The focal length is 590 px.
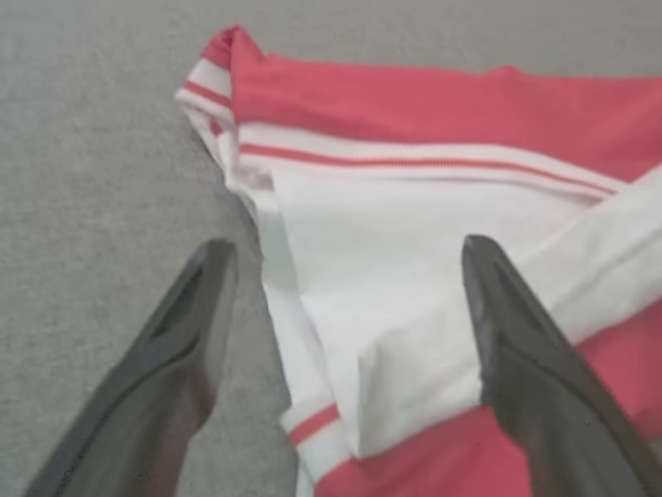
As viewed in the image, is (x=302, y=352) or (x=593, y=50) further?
(x=593, y=50)

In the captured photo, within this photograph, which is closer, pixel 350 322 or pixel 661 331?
pixel 350 322

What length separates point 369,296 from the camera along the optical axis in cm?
16.5

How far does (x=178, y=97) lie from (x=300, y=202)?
72 mm

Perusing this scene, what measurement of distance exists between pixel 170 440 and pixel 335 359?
3.11 inches

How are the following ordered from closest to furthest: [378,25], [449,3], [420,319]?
[420,319]
[378,25]
[449,3]

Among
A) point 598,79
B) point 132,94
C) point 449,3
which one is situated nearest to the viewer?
point 132,94

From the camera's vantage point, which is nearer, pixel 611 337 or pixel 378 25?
pixel 611 337

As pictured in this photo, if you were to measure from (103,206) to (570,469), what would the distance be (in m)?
0.159

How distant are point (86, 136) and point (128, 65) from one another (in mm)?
47

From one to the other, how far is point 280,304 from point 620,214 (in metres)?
0.102

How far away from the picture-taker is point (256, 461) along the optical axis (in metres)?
0.148

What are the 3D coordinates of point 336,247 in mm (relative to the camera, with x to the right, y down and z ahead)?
(2, -1, 171)

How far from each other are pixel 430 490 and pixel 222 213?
0.104 meters

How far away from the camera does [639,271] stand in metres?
0.166

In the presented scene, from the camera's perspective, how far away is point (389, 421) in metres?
0.136

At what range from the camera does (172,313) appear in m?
0.088

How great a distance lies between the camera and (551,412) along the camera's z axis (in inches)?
2.95

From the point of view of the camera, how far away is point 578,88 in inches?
9.78

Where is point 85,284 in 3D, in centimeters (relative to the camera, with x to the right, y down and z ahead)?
(-6.9, 1.0, 16.9)

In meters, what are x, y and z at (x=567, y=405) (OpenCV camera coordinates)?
(0.029, 0.019, 0.073)

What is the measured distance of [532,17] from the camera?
323 millimetres

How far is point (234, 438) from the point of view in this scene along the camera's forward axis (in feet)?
0.493
